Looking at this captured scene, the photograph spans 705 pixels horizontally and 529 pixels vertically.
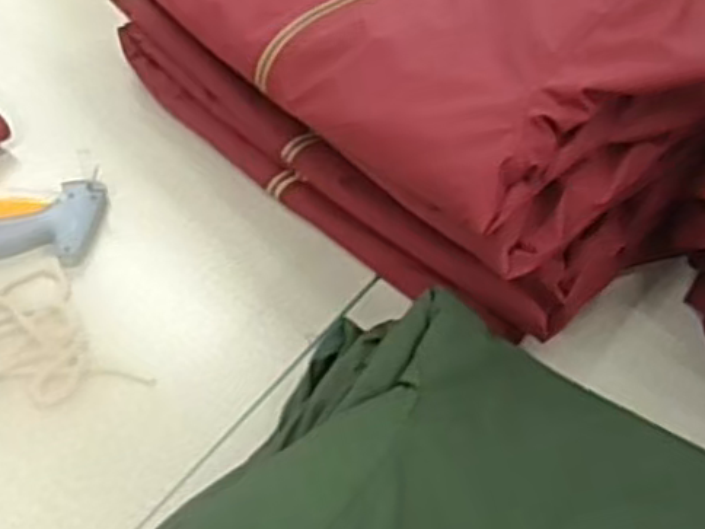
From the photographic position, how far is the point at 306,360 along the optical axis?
2.586ft

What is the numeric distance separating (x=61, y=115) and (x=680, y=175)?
63.1cm

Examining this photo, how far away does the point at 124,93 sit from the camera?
1010 mm

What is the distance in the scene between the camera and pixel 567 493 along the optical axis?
0.638 metres

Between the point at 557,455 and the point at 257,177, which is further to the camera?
the point at 257,177

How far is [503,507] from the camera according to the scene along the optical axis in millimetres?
628

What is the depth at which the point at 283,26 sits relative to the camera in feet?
2.652

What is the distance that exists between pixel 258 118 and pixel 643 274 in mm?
410

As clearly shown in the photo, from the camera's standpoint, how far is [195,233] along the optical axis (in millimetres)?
904

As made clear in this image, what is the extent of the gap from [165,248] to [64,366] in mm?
148

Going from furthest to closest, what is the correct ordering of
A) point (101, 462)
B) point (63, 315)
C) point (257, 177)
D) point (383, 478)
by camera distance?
point (257, 177)
point (63, 315)
point (101, 462)
point (383, 478)

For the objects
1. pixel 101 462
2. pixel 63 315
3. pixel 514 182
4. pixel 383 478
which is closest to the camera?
pixel 383 478

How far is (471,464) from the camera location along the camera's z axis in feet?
2.099

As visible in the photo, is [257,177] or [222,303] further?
[257,177]

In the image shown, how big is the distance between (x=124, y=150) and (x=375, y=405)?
1.465 ft

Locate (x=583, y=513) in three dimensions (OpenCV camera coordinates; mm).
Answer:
(157, 168, 632)

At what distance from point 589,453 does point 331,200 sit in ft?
1.142

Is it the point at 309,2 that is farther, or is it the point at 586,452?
the point at 309,2

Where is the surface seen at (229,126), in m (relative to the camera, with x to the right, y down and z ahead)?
(-0.126, -0.144, 0.956)

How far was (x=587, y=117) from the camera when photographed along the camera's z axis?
687 millimetres

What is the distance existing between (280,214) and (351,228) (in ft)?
0.264

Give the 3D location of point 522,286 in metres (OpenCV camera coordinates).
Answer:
(0.140, 0.017, 0.757)

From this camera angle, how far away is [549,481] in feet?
2.102
